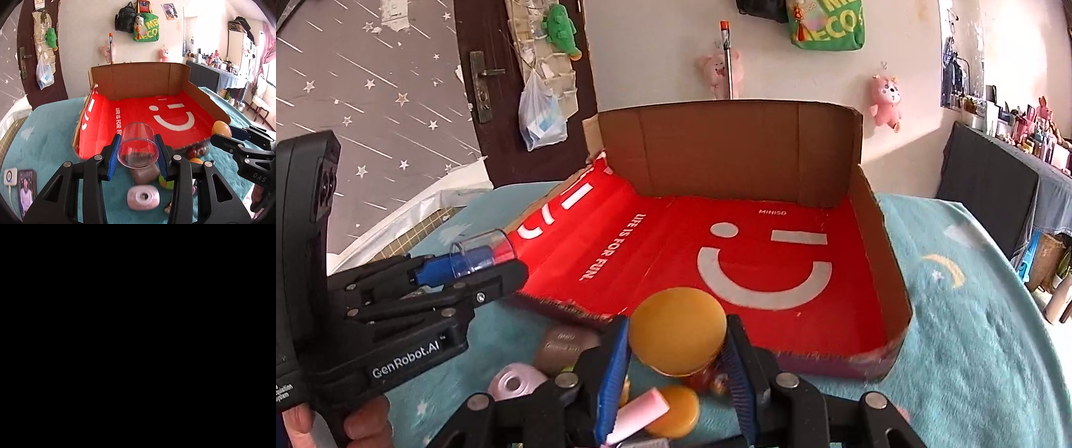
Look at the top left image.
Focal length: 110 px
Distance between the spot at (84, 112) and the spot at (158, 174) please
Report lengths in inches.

8.3

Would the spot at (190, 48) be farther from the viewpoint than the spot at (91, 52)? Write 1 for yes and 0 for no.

1

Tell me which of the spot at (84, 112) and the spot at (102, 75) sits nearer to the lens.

spot at (84, 112)

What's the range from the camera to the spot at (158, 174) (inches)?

6.3

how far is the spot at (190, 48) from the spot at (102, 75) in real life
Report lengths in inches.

64.6

